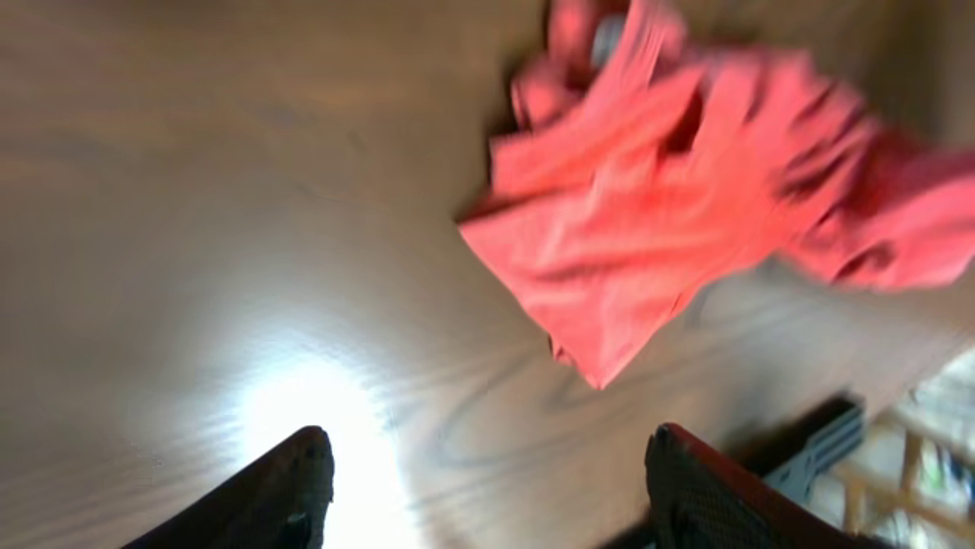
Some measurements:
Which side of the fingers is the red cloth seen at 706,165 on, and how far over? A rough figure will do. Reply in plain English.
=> The lateral offset of the red cloth from the gripper fingertips is 15 cm to the right.
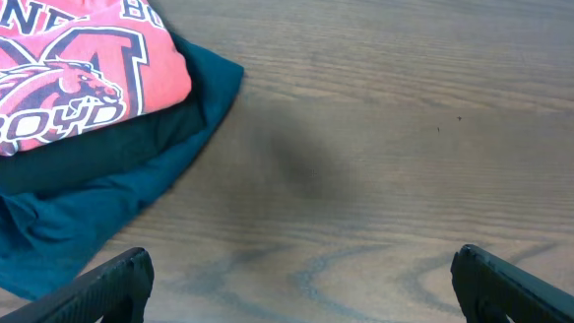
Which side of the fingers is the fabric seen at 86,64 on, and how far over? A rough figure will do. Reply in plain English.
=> The lateral offset of the fabric seen at 86,64 from the gripper fingertips is 16 cm to the left.
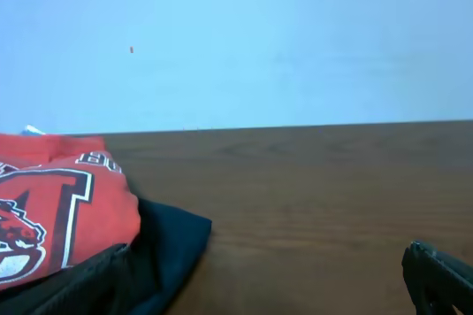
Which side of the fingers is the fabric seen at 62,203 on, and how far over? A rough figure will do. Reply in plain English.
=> The lateral offset of the fabric seen at 62,203 from the gripper fingertips is 14 cm to the left.
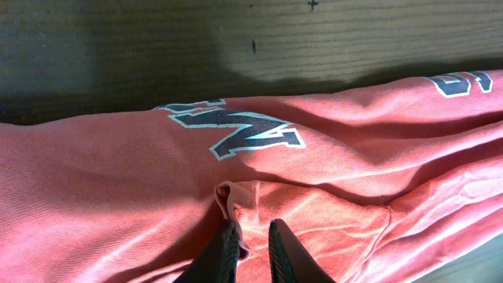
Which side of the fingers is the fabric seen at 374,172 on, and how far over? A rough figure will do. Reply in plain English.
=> The lateral offset of the fabric from the gripper fingertips is 7 cm to the right.
